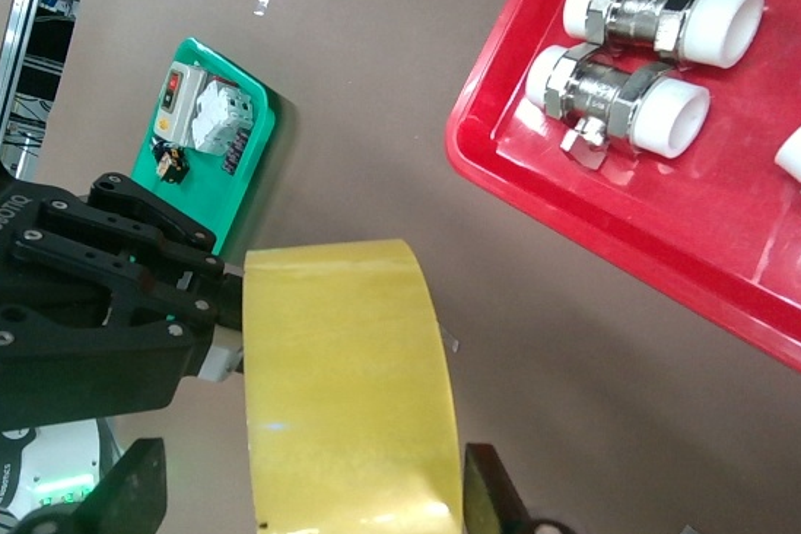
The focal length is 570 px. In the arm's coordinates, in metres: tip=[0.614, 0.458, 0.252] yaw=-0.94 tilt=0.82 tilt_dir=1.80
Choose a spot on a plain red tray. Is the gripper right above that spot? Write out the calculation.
Plain red tray: at (711, 223)
Where the gripper would land: (631, 397)
Error right in the image ~ 0.054 m
Error up in the image ~ 0.101 m
Image right, in the arm's axes = (cos(yaw), sin(yaw)) = (cos(-0.94), sin(-0.94)) = (0.590, -0.808)
Image up, in the arm's axes = (-sin(yaw), cos(yaw)) = (0.808, 0.590)
Move = error right * image right + error up * image up = 0.054 * (0.590, -0.808) + 0.101 * (0.808, 0.590) = (0.113, 0.016) m
Target = tip + move = (0.614, 0.458) + (0.113, 0.016) = (0.727, 0.474) m
Length of the move = sqrt(0.113**2 + 0.016**2) = 0.114 m
Lined up (within 0.02 m)? 0.114 >= 0.02, so no
